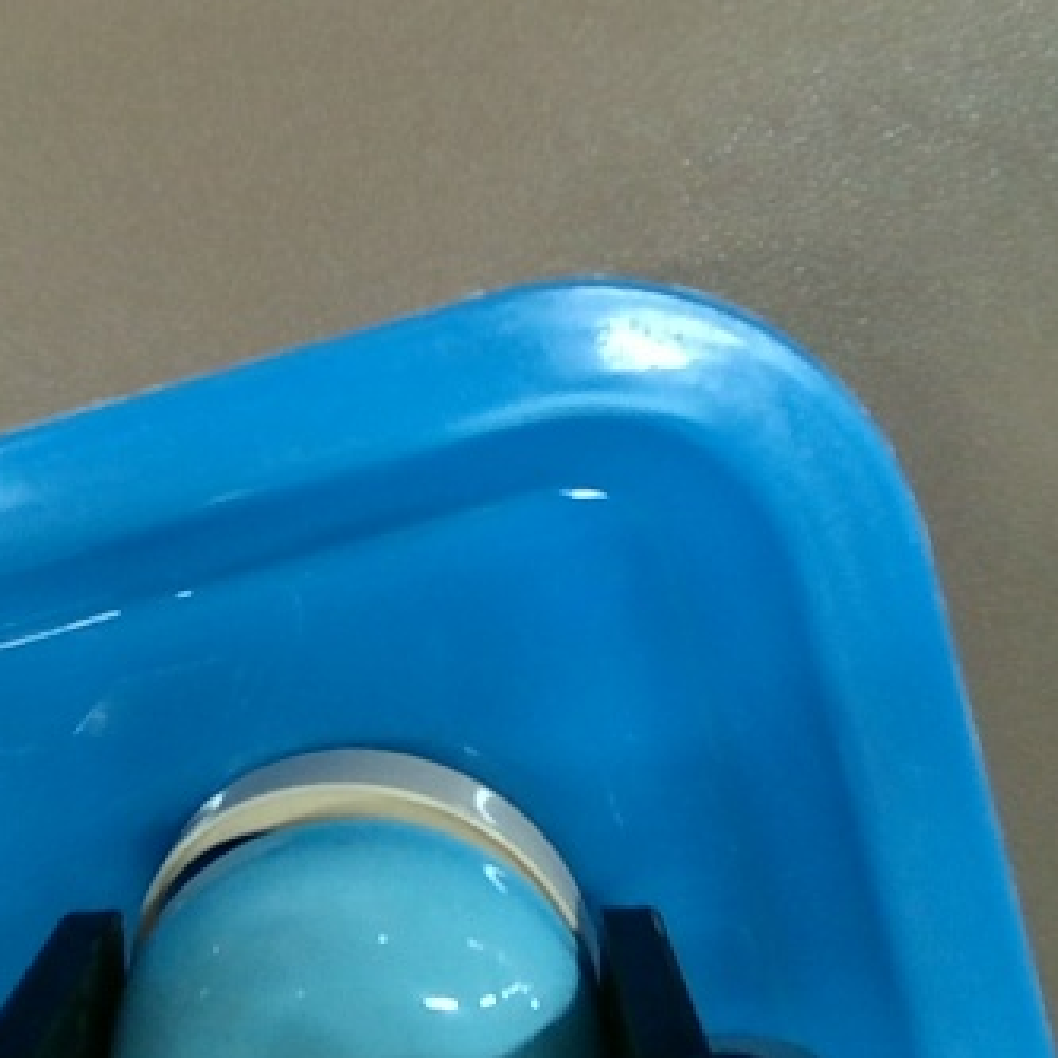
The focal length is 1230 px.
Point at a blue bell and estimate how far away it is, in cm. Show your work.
Position in the image: (357, 970)
Edge pixels: (122, 1010), (598, 1010)
Size in the image = 598 - 122 = 476 px
Physical size ~ 5.2 cm
Distance = focal length * physical size / size in the image = 1230 * 5.2 / 476 = 13.4 cm
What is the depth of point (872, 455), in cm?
12.5
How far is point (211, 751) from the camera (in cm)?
16.1
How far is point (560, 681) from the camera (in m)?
0.158
